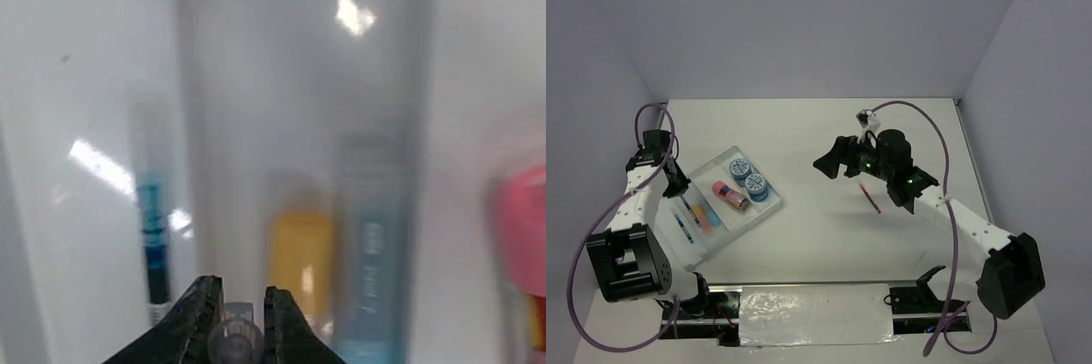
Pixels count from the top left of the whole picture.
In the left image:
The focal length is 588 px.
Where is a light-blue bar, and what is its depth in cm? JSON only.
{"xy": [371, 259], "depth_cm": 22.7}
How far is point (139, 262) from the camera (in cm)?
24.7
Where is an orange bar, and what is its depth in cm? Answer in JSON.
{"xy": [300, 259], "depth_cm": 22.6}
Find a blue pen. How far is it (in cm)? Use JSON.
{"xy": [236, 357], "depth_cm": 11.9}
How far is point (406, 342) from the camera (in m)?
0.253
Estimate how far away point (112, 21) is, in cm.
21.1
